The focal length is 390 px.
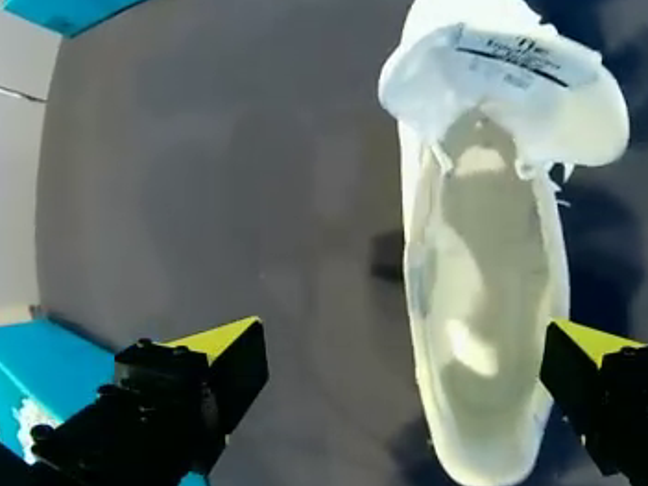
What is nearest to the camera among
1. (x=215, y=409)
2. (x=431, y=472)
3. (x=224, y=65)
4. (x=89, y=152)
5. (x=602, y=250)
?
(x=215, y=409)

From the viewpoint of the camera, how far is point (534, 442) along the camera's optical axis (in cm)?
13.9

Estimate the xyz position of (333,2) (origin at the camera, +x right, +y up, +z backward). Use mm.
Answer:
(0, 192, -274)

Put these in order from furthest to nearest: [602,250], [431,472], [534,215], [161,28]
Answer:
[161,28] > [431,472] > [602,250] > [534,215]

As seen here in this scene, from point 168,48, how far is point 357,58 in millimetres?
214

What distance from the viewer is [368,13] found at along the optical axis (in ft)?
0.864

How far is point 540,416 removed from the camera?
0.466ft

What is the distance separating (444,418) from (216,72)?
31.8 centimetres

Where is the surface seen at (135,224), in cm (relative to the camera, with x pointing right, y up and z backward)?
(-19.3, 1.1, -36.6)

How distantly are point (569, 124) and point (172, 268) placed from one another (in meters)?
0.335

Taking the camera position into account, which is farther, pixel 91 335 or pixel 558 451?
pixel 91 335

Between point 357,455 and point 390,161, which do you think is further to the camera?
point 357,455

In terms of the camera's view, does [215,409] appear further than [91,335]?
No

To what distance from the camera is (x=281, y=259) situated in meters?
0.299

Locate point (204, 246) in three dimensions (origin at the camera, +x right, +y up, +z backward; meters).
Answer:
(-0.104, -0.006, -0.329)

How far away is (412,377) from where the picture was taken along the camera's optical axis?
264 mm

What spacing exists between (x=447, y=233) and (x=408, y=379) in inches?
5.98

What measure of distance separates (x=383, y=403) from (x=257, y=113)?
24.5cm

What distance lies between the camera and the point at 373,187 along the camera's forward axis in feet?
0.879

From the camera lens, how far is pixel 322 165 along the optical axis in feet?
0.927

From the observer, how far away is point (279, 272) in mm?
300

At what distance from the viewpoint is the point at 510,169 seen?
0.143 metres

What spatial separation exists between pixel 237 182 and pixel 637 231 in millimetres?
303
